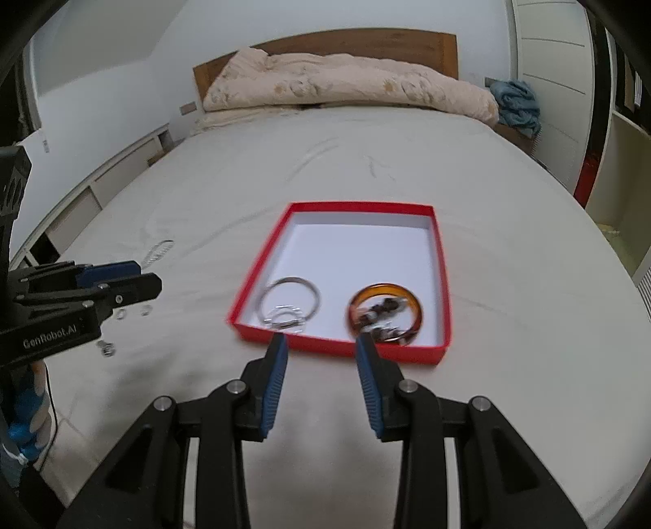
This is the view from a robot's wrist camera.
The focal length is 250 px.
Question: Please report the distance between the lens and the spot at pixel (484, 368).
[a] 96 mm
[b] 191 mm
[c] 754 mm
[d] 380 mm
Answer: [b] 191 mm

Question: Can you tell how far the spot at pixel (200, 100) is from the camera?
[a] 891 mm
[b] 1461 mm
Answer: [b] 1461 mm

Question: Say the depth of the spot at pixel (228, 181).
[a] 1676 mm
[b] 560 mm
[c] 2900 mm
[d] 969 mm
Answer: [b] 560 mm

Question: Estimate depth: the spot at pixel (139, 254).
[a] 592 mm
[b] 863 mm
[c] 407 mm
Answer: [c] 407 mm

Question: Which is nearest the camera out of the spot at pixel (381, 411) and the spot at pixel (431, 162)?
[a] the spot at pixel (381, 411)
[b] the spot at pixel (431, 162)
Answer: [a] the spot at pixel (381, 411)

Question: How far do you reckon the spot at pixel (381, 411) is from the spot at pixel (228, 181)?
[a] 163 mm
[b] 614 mm
[c] 395 mm
[d] 253 mm
Answer: [b] 614 mm

Question: How far does the camera sit from the spot at pixel (477, 319)?
[a] 498 mm
[b] 228 mm
Answer: [b] 228 mm

Question: How far is it from the spot at pixel (477, 319) over to the spot at pixel (431, 162)?
[a] 427 mm
[b] 70 mm
[c] 127 mm
[d] 233 mm
Answer: [a] 427 mm

